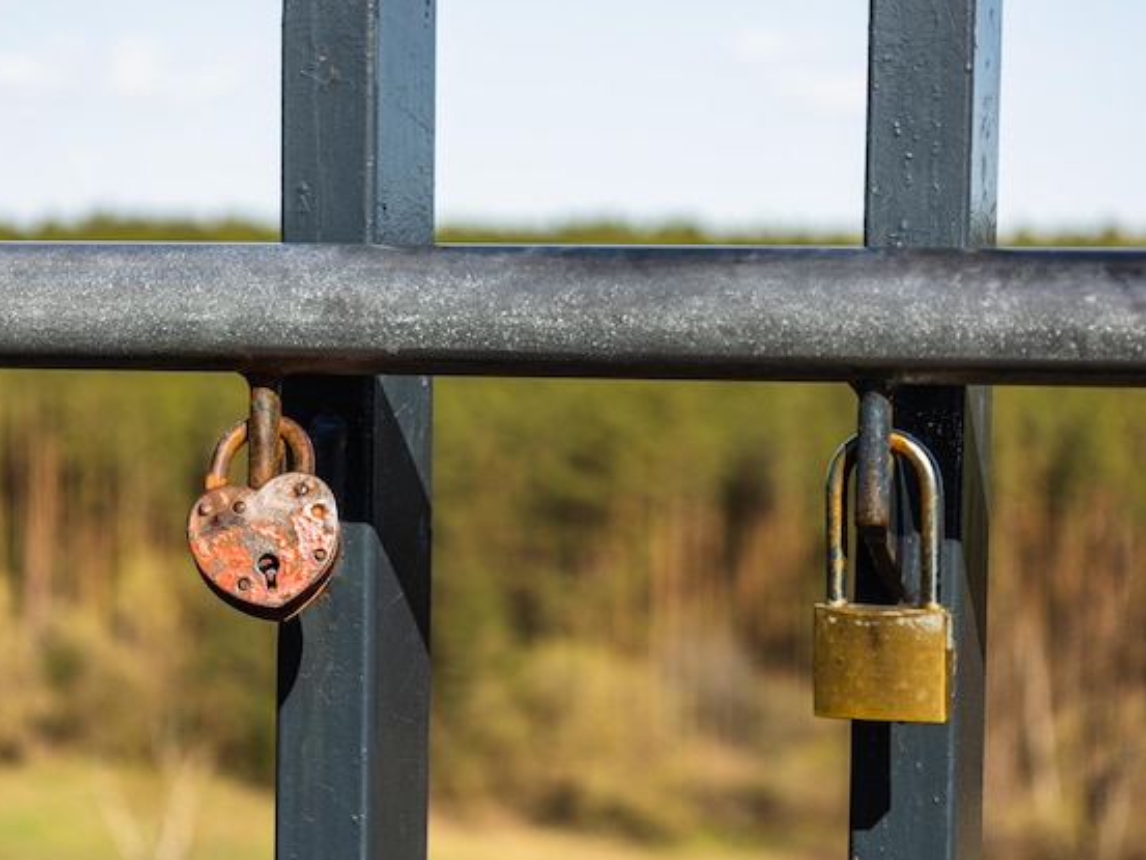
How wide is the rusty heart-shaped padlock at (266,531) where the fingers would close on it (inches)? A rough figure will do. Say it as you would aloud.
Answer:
Two inches
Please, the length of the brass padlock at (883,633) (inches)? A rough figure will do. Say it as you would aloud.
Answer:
Three inches
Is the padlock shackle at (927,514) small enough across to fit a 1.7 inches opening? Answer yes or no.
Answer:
Yes
